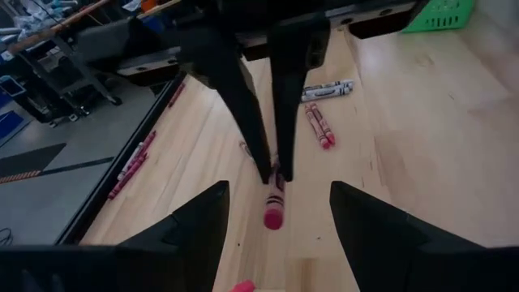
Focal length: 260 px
how much to move the arm left or right and up or down so it lines up with the green tray at column 443, row 15
Roughly is fine. Tell me briefly.
Answer: 10 inches right and 4 inches up should do it.
What is the fingertip distance to the red-pink crayon at column 325, row 126? Roughly is fine. Tell me briefly.
Answer: It's 9 inches.
How far is it, along the gripper's heading, from the fingertips to the green tray at column 443, row 15? Roughly is fine. Tell me briefly.
Answer: Roughly 12 inches.
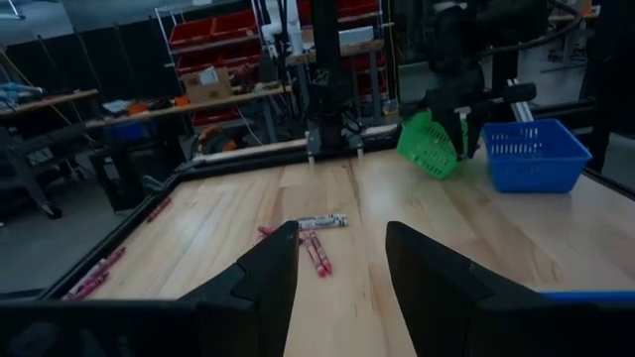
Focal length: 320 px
What is the fingertip distance to the green tray at column 424, row 147? Roughly is fine. Tell me briefly.
Answer: It's 17 inches.
